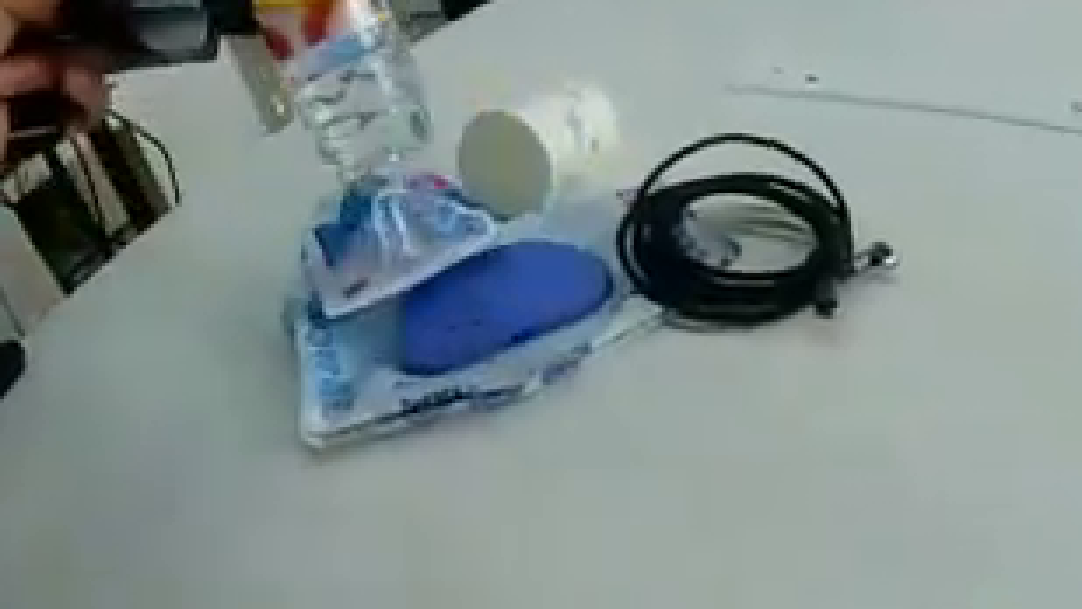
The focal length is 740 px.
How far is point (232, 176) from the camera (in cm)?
63.3
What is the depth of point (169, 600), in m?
0.264
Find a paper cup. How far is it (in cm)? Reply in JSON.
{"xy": [530, 155], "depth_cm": 39.4}
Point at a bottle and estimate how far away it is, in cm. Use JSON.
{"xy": [337, 57], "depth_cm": 28.4}
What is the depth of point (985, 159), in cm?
37.6
